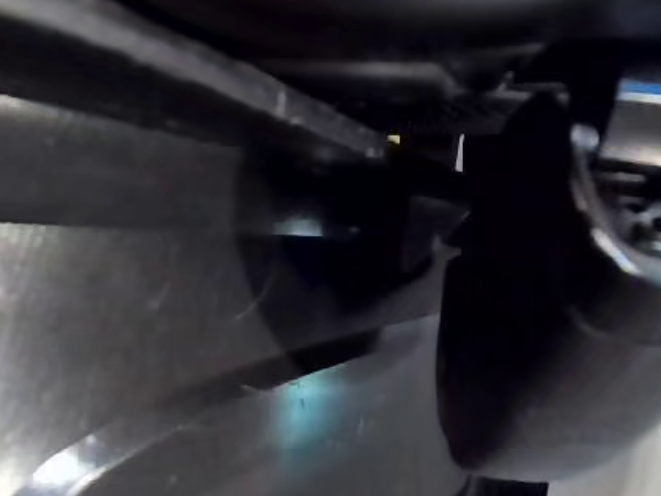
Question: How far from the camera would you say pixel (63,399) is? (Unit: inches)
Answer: Around 3.1in

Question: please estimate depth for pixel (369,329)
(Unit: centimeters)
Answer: Around 10.5cm

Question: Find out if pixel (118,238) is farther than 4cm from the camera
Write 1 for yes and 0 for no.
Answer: 1

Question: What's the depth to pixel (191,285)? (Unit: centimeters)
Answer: Around 8.2cm

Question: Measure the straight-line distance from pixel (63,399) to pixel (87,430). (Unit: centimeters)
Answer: Around 0.7cm

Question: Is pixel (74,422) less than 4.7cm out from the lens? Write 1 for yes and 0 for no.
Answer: 0

